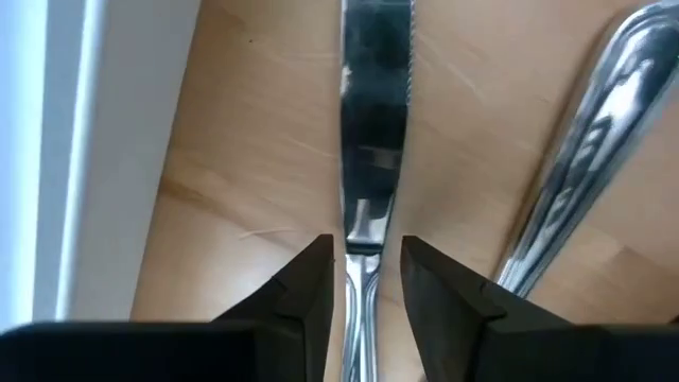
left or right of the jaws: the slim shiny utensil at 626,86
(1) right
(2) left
(1) right
